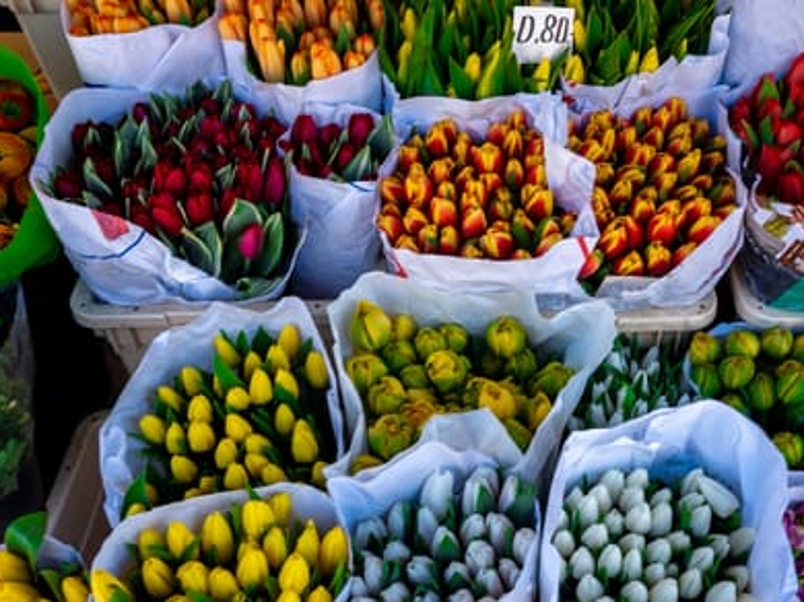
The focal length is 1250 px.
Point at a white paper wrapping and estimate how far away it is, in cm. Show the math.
Position in the image: (475, 314)
Edge pixels: (332, 349), (600, 361)
Size in pixels = √((600 − 332)² + (361 − 349)²) = 268 px
True size ≈ 33.1 cm
Distance from the camera = focal length × true size ÷ size in pixels = 1250 × 33.1 ÷ 268 = 154.4 cm
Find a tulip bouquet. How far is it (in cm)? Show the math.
Position in the image: (188, 182)
Edge pixels: (71, 135), (295, 231)
Size in pixels = √((295 − 71)² + (231 − 135)²) = 244 px
True size ≈ 31.1 cm
Distance from the camera = focal length × true size ÷ size in pixels = 1250 × 31.1 ÷ 244 = 159.3 cm
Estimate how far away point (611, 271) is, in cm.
159.8
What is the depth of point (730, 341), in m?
1.579
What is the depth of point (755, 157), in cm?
167.5
